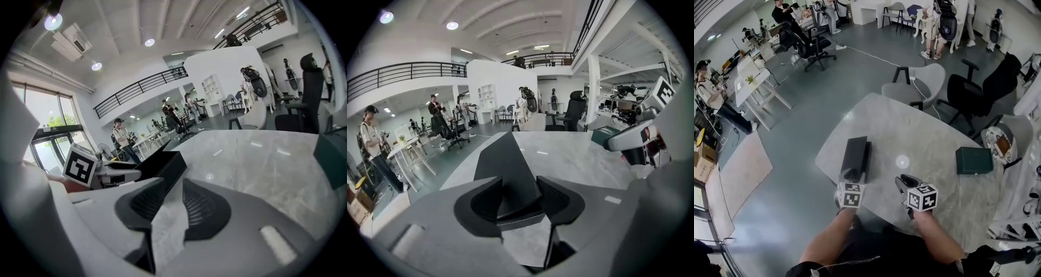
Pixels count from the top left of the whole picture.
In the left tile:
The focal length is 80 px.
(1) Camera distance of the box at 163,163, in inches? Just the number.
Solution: 16.9
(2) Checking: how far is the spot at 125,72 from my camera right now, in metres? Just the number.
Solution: 3.675
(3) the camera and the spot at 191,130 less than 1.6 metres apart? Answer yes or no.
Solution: No.
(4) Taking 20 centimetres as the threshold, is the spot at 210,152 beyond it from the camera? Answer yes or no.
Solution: Yes.
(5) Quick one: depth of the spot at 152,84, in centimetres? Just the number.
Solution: 428.0
